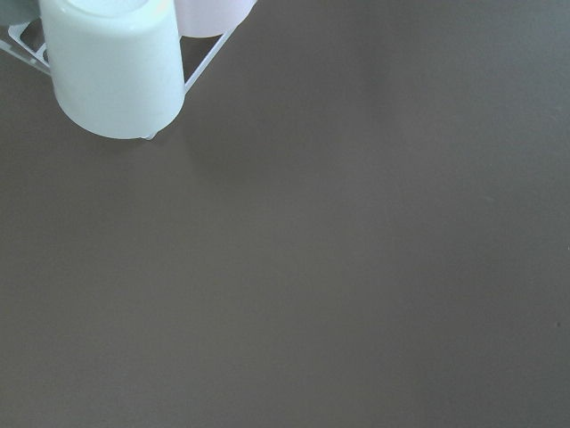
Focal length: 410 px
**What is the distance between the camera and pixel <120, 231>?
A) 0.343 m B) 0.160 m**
A)

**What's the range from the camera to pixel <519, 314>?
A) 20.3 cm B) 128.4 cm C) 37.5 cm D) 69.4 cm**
C)

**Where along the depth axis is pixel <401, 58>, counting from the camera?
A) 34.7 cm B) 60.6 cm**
A)

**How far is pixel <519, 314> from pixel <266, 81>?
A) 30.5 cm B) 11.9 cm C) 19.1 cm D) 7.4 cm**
A)

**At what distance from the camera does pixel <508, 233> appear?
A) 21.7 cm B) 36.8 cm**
B)

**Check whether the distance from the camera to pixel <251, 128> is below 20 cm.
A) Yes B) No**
B)

